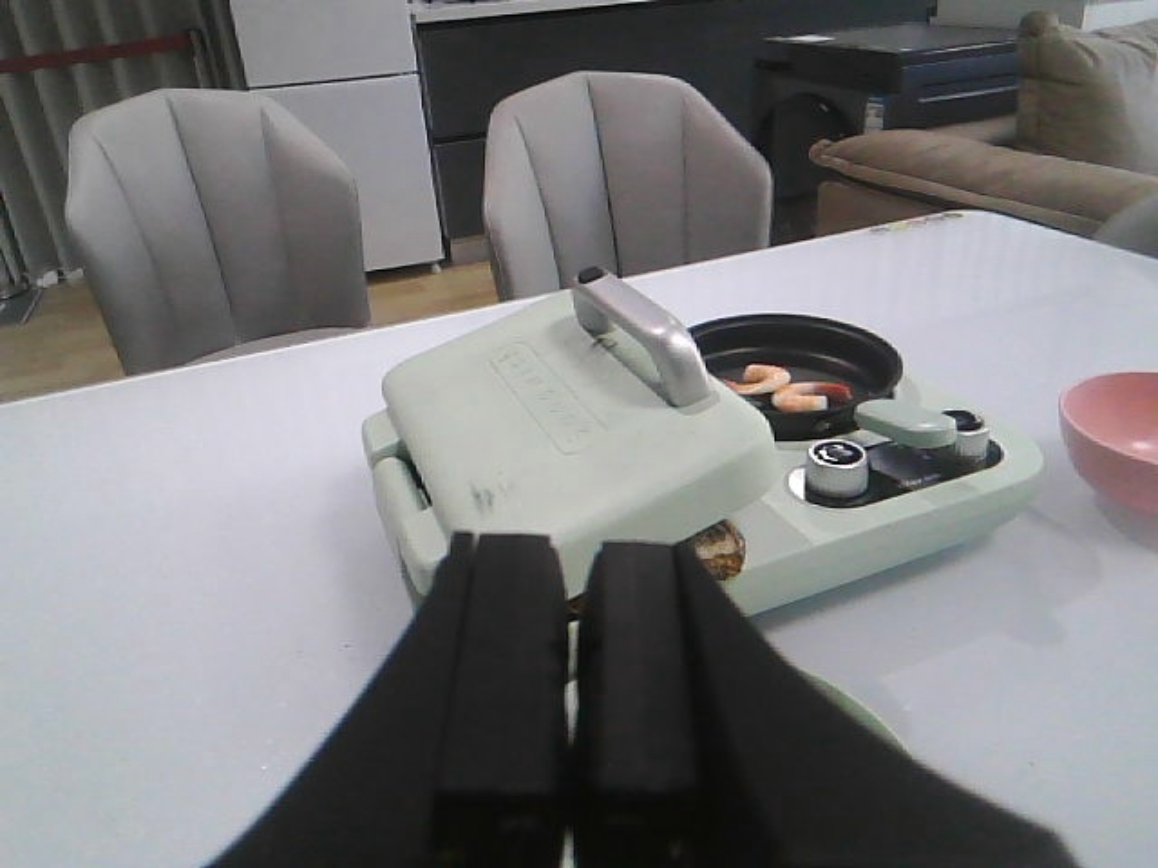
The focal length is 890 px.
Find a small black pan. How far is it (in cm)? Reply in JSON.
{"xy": [829, 351], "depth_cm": 65.9}
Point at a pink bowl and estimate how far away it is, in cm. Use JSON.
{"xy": [1108, 411], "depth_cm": 58.3}
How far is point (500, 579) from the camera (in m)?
0.10
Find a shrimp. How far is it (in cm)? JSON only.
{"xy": [802, 396], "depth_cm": 59.1}
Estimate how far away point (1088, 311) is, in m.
0.84
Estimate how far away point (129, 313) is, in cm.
152.9
